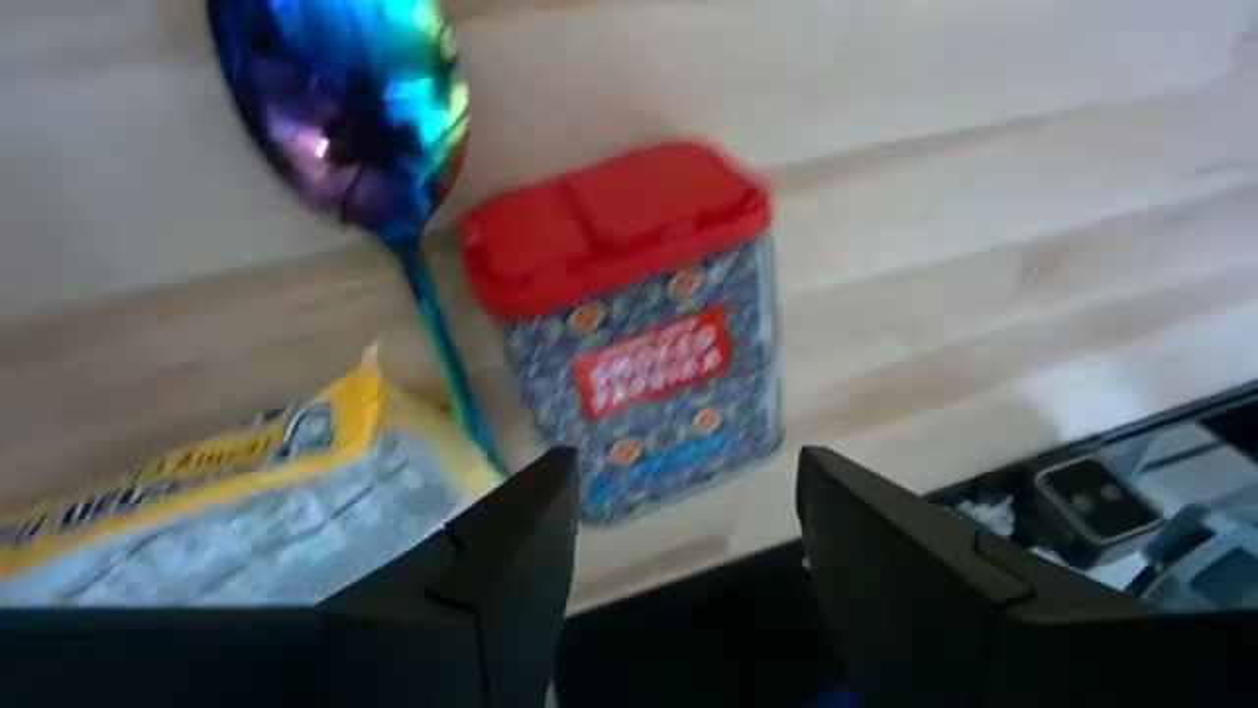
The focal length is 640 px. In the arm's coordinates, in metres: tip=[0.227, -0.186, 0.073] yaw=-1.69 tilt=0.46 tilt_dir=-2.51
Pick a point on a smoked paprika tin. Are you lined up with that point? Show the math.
Smoked paprika tin: at (618, 254)
Spot straight below the gripper: (622, 338)
Gap right in the picture: about 0.000 m
Gap up in the picture: about 0.020 m
Picture right, in the arm's axes = (cos(yaw), sin(yaw)) = (cos(-1.69), sin(-1.69)) = (-0.119, -0.993)
Picture up, in the arm's axes = (-sin(yaw), cos(yaw)) = (0.993, -0.119)
Move = gap right * picture right + gap up * picture up = 0.000 * (-0.119, -0.993) + 0.020 * (0.993, -0.119) = (0.020, -0.002) m
New position = tip + move = (0.227, -0.186) + (0.020, -0.002) = (0.247, -0.188) m
Length of the move = sqrt(0.020^2 + (-0.002)^2) = 0.02010 m
Lined up (within 0.02 m)? 0.02010 >= 0.02, so no
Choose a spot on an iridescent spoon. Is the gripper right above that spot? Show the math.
Iridescent spoon: at (346, 87)
Spot straight below the gripper: (622, 338)
Gap right in the picture: about -0.044 m
Gap up in the picture: about 0.049 m
Picture right, in the arm's axes = (cos(yaw), sin(yaw)) = (cos(-1.69), sin(-1.69)) = (-0.119, -0.993)
Picture up, in the arm's axes = (-sin(yaw), cos(yaw)) = (0.993, -0.119)
Move = gap right * picture right + gap up * picture up = -0.044 * (-0.119, -0.993) + 0.049 * (0.993, -0.119) = (0.054, 0.038) m
New position = tip + move = (0.227, -0.186) + (0.054, 0.038) = (0.281, -0.148) m
Length of the move = sqrt(0.054^2 + 0.038^2) = 0.066 m
Lined up (within 0.02 m)? 0.066 >= 0.02, so no
